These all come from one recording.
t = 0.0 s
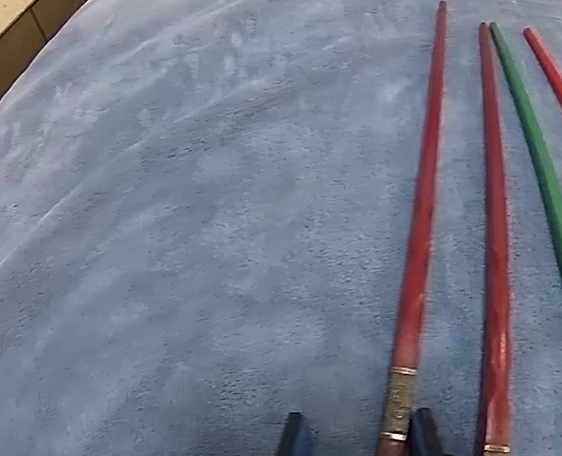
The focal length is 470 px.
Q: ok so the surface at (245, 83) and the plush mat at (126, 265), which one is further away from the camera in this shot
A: the surface at (245, 83)
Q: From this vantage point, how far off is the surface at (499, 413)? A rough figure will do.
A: ~11cm
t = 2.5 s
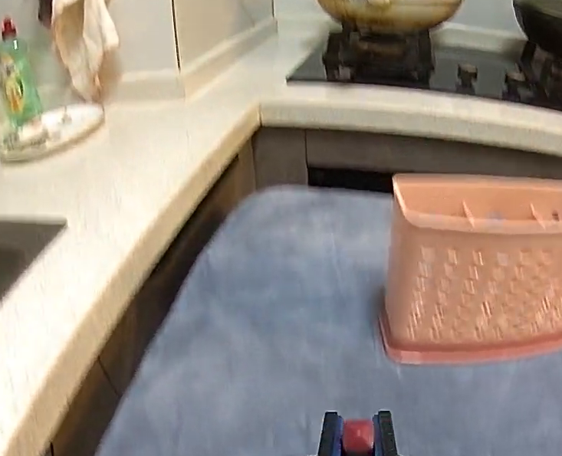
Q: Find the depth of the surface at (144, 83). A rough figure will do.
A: ~82cm
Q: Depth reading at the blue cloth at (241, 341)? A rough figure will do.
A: ~42cm
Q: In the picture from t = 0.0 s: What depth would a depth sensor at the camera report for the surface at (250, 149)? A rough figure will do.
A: ~18cm
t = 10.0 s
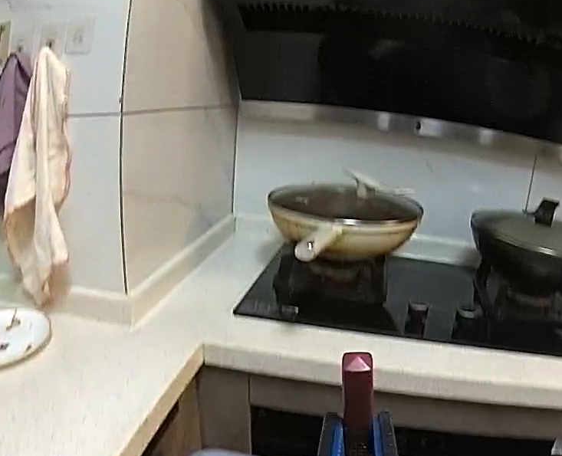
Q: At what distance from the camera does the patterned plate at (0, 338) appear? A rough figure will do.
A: ~71cm
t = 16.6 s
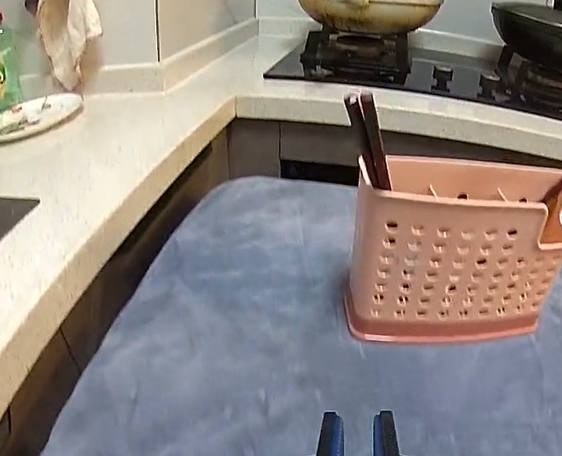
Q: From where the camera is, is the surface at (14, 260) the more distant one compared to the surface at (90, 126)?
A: no
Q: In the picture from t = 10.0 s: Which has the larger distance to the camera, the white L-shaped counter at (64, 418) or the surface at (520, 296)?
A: the surface at (520, 296)
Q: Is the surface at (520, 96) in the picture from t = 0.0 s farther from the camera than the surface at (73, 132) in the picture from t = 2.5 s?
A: no
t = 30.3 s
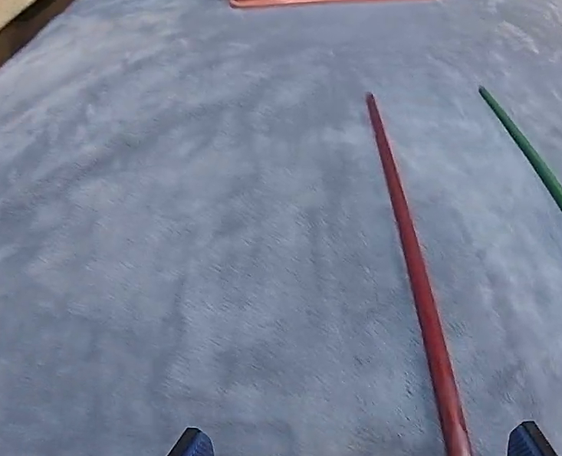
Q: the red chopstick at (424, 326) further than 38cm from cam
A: no
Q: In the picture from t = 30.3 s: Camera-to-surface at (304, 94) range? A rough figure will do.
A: ~26cm
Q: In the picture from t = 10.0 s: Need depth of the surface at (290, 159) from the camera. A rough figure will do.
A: ~127cm
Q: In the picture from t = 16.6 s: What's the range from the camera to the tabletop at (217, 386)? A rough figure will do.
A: ~36cm
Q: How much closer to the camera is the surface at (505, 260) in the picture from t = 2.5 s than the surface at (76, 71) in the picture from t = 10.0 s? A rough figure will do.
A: 38cm
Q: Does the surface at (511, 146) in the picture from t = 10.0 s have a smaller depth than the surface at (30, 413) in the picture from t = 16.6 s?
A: no
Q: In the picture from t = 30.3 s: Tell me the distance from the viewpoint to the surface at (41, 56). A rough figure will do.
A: ~36cm
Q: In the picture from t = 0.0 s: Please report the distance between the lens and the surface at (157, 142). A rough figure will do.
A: ~19cm
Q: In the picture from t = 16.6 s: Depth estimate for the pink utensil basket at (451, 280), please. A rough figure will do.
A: ~36cm
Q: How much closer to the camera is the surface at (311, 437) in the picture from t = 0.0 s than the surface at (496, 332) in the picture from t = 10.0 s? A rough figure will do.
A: 70cm
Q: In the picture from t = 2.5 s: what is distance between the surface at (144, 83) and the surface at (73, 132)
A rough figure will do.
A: ~16cm
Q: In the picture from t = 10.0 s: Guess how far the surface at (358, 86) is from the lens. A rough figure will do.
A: ~107cm
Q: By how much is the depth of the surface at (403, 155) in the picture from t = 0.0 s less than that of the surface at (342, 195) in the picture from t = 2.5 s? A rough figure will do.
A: 46cm
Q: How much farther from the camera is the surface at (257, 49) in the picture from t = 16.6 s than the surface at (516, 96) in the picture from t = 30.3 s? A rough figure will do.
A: 86cm
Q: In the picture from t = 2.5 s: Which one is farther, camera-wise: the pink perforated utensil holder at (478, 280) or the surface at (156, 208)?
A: the surface at (156, 208)
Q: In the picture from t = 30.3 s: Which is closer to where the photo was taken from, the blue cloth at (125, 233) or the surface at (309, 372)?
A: the surface at (309, 372)
